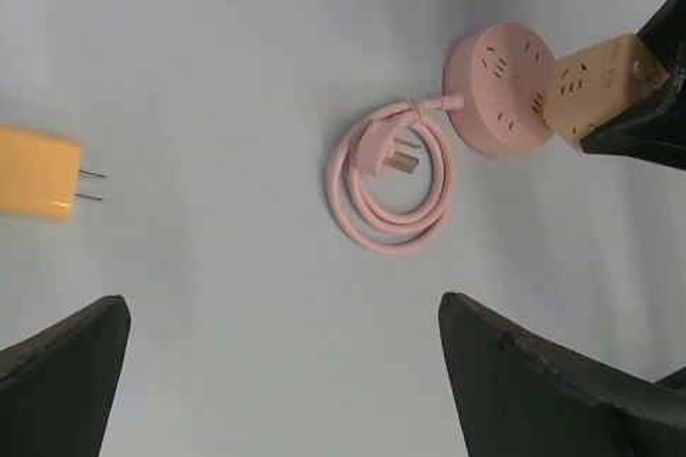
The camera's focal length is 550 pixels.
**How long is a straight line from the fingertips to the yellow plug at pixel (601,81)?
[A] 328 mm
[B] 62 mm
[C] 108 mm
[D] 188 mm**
A

